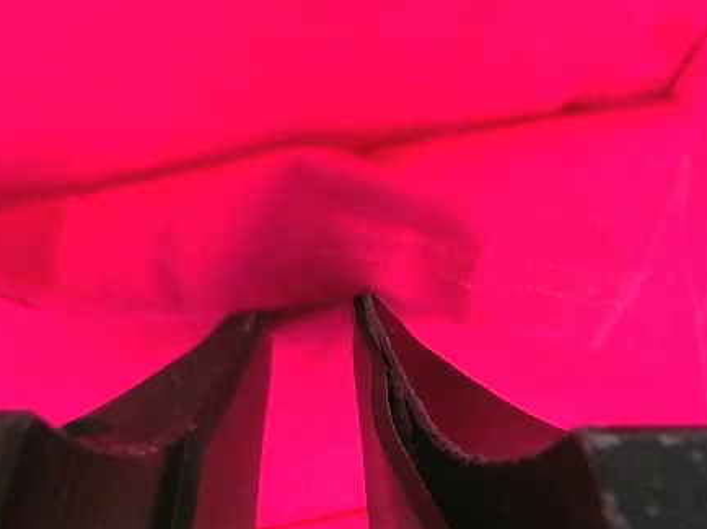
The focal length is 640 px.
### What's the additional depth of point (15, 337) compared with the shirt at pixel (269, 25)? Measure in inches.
roughly 1.1 in

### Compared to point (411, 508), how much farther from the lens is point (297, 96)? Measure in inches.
roughly 2.2 in

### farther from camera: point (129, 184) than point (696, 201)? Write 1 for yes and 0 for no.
0

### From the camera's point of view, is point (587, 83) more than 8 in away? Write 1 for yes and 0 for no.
0

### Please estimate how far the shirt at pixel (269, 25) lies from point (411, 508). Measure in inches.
roughly 3.4 in

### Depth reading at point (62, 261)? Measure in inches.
roughly 5.1 in

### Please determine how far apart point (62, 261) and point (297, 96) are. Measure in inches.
roughly 2.3 in

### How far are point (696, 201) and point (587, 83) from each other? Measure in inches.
roughly 1.7 in

